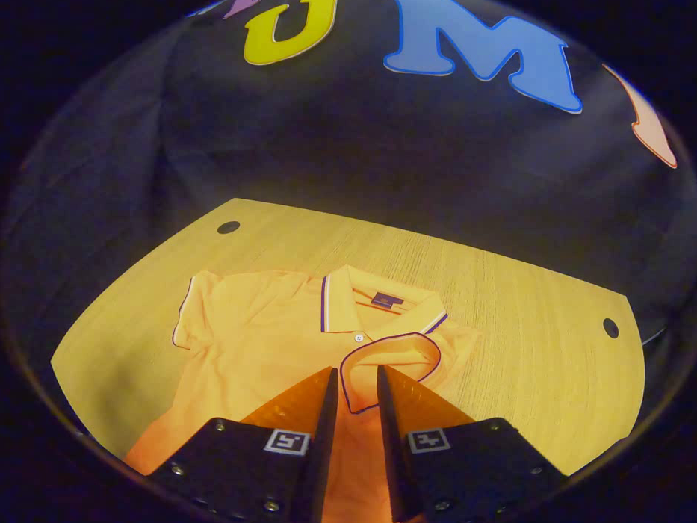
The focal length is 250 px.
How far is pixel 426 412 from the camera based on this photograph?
0.084m

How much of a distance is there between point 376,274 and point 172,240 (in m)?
0.483

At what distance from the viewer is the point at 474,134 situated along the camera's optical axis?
31.0 cm

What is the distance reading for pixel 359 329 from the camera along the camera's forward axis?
28.3cm

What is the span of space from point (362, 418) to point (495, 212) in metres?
0.437

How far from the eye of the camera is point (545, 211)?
1.078 feet

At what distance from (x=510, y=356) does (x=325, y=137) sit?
1.755 ft

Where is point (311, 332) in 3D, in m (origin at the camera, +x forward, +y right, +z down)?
(0.276, -0.046, 0.097)

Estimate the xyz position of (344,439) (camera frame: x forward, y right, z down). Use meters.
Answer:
(0.162, -0.006, 0.184)

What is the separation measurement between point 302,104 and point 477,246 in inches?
19.63

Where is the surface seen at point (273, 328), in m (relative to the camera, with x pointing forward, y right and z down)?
(0.278, -0.095, 0.094)

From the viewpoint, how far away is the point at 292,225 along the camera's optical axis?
51.1 cm

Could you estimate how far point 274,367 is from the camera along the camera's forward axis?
0.756 ft

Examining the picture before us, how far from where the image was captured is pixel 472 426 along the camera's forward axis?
0.060 metres

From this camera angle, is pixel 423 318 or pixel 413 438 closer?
pixel 413 438

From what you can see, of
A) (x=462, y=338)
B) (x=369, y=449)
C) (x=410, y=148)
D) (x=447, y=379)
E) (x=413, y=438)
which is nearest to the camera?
(x=413, y=438)

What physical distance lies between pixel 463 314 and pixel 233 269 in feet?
1.240

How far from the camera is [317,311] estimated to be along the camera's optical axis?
302mm

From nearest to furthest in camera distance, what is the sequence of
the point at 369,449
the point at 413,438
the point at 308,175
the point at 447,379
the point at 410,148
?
1. the point at 413,438
2. the point at 369,449
3. the point at 447,379
4. the point at 410,148
5. the point at 308,175

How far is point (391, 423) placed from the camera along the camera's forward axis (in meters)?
0.080

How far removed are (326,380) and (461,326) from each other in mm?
235

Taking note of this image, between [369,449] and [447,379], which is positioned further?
[447,379]

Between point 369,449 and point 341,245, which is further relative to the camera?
point 341,245
